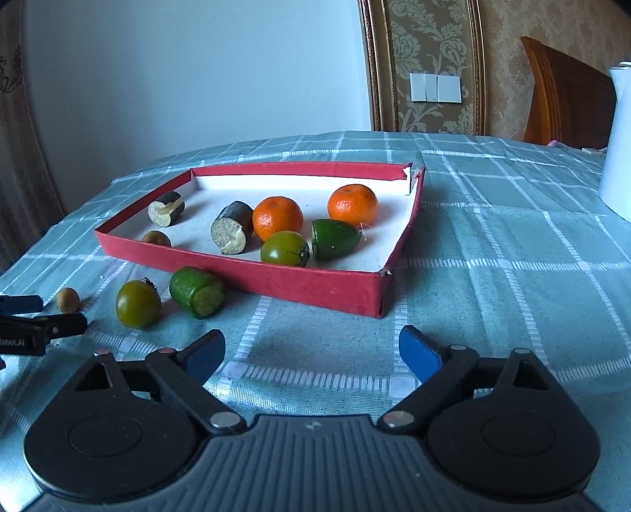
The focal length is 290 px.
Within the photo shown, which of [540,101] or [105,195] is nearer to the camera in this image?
[105,195]

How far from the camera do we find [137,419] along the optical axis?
5.0cm

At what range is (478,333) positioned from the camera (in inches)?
6.08

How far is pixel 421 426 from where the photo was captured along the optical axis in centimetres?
5.4

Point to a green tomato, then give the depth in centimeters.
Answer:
(285, 248), 20.2 centimeters

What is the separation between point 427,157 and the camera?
0.429m

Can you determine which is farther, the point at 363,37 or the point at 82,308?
the point at 363,37

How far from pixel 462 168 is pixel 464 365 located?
389mm

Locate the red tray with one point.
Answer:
(316, 286)

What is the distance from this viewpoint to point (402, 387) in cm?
13.5

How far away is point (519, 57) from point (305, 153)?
3.218 feet

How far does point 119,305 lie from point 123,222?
0.594ft

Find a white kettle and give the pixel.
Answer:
(617,138)

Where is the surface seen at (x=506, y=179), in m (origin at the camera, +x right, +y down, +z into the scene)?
(0.272, -0.117, 0.340)

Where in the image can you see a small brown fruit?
(156,237)

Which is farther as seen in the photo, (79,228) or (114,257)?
(79,228)

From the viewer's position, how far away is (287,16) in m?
0.650

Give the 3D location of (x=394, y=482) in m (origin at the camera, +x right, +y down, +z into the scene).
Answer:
(0.014, 0.037, 0.038)

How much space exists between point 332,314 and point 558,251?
0.219m

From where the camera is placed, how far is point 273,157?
503 millimetres

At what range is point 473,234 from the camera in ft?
0.782
